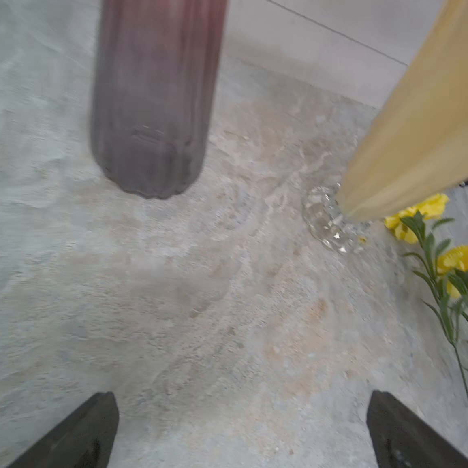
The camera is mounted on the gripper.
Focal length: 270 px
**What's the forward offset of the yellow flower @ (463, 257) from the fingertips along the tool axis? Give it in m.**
0.227 meters

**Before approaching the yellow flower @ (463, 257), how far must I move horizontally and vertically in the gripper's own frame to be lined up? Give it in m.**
Right: 0.268 meters, then down: 0.075 meters

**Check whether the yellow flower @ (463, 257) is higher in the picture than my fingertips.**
Yes

